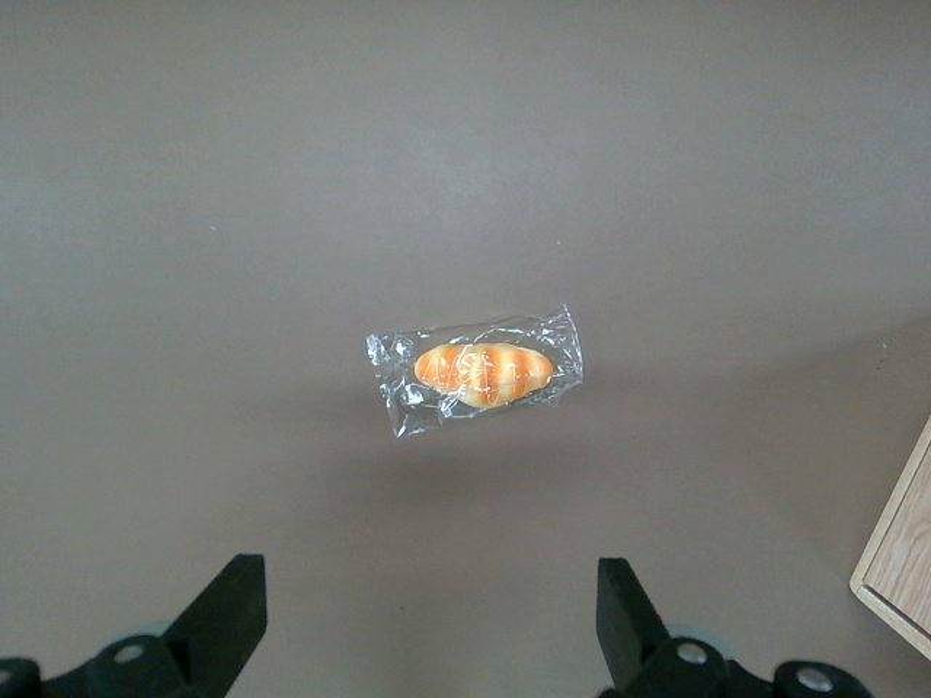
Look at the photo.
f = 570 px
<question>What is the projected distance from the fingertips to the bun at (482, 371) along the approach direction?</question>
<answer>0.366 m</answer>
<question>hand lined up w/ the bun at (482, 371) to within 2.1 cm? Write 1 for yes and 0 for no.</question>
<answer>0</answer>
